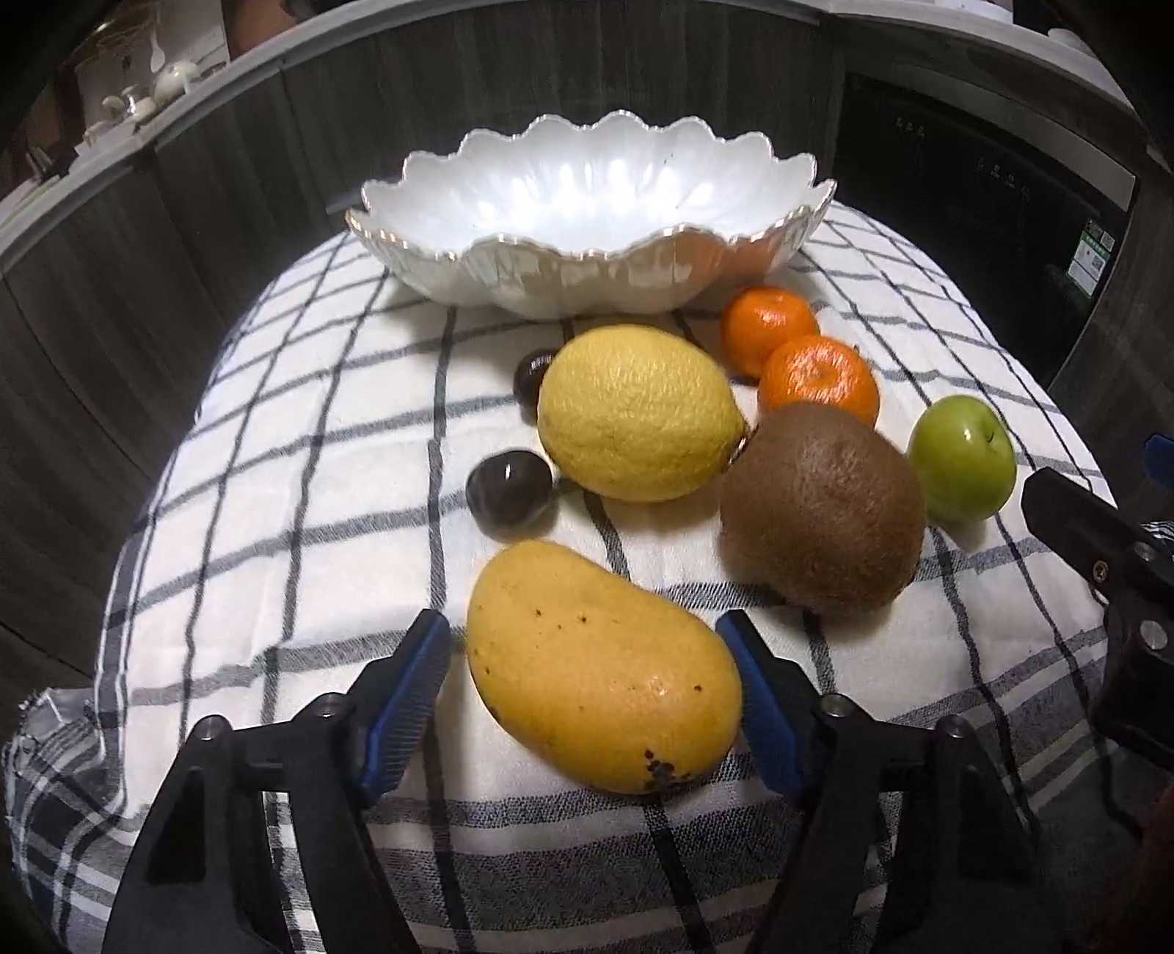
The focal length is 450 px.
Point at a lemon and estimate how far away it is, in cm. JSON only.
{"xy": [637, 412], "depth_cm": 11.6}
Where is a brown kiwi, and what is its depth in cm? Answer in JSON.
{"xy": [821, 501], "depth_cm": 9.7}
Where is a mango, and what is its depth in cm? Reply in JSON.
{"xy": [609, 680], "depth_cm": 8.2}
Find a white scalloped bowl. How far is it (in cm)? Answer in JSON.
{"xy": [556, 220], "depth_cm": 28.7}
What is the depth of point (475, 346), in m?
0.209
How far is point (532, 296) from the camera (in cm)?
16.5
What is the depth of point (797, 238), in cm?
15.8
